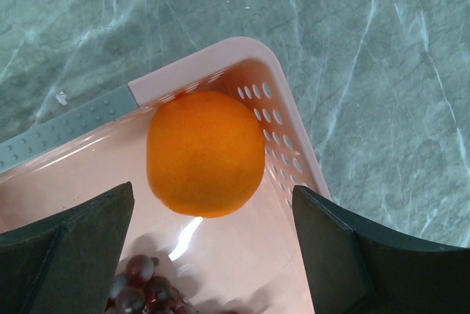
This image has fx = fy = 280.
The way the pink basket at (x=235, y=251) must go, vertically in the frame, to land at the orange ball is up.
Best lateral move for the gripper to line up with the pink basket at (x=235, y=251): right.
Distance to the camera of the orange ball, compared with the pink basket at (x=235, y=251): closer.
